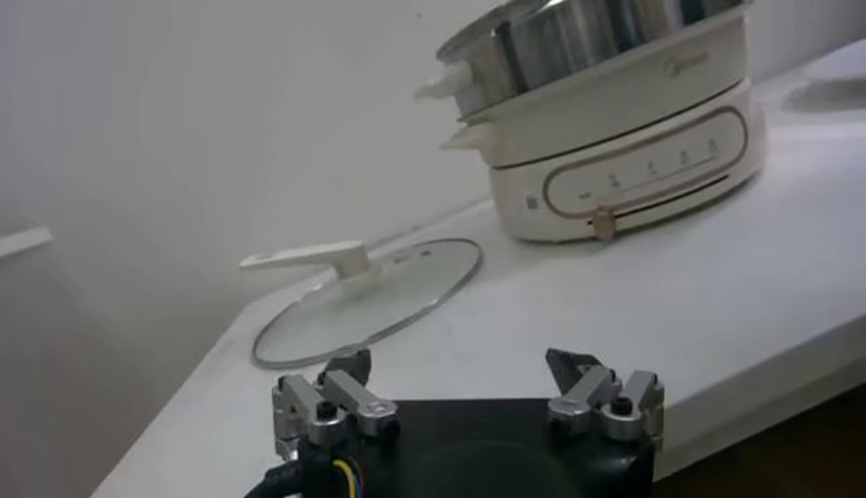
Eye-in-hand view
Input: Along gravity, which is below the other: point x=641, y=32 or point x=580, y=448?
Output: Point x=580, y=448.
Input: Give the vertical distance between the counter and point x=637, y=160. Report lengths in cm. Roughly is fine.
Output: 7 centimetres.
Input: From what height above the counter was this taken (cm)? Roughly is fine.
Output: 16 centimetres.
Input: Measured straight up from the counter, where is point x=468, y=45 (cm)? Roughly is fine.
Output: 21 centimetres.
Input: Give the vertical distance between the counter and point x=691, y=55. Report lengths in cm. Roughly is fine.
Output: 13 centimetres.
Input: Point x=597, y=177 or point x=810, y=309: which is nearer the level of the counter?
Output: Point x=810, y=309.
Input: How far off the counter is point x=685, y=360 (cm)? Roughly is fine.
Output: 0 centimetres.
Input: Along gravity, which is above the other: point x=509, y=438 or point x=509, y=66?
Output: Point x=509, y=66.
